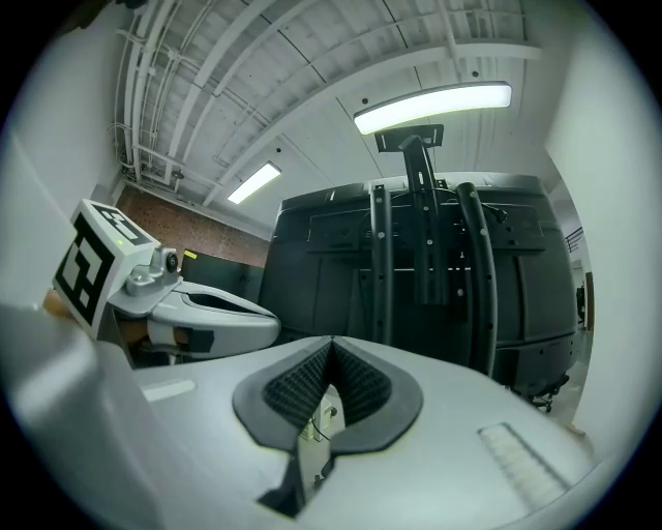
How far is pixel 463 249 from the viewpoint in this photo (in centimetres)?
28.8

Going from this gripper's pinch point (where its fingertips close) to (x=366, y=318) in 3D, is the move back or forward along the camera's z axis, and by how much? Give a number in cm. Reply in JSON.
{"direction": "forward", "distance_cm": 27.5}

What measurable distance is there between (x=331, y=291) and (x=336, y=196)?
378 millimetres

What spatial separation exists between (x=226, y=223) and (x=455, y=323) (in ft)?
12.339

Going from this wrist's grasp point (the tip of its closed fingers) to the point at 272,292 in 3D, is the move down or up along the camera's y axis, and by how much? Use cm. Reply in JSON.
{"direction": "down", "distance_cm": 6.1}

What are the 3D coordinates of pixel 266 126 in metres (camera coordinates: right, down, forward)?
(-0.715, -1.441, 1.271)

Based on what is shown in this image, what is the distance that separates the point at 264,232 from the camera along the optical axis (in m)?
3.656

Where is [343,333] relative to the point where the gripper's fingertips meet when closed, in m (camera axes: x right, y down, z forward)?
(0.035, 0.141, 0.294)

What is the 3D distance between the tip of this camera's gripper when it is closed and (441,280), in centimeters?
29.7

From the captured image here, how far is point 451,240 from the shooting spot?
0.995 feet

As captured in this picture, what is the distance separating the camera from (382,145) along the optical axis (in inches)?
20.36

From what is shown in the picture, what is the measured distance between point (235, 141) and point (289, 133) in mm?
700

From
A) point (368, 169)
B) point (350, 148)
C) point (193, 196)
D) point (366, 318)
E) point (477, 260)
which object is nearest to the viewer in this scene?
point (477, 260)

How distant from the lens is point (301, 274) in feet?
1.741

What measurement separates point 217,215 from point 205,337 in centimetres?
367.3

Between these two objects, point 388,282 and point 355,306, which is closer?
point 388,282

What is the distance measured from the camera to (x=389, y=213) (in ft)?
1.111

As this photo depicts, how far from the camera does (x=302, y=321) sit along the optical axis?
18.60 inches

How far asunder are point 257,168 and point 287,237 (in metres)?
1.929

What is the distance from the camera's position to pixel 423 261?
0.316m

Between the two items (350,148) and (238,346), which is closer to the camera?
(238,346)

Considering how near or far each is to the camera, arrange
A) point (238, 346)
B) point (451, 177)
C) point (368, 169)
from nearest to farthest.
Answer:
point (238, 346)
point (451, 177)
point (368, 169)

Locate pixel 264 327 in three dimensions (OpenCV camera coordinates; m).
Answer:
(-0.056, 0.052, 0.114)

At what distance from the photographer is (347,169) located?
6.038ft

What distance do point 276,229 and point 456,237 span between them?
25.68 inches

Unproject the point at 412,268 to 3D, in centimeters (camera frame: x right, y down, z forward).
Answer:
(19.4, 1.5, 36.1)

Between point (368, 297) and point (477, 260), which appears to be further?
point (368, 297)
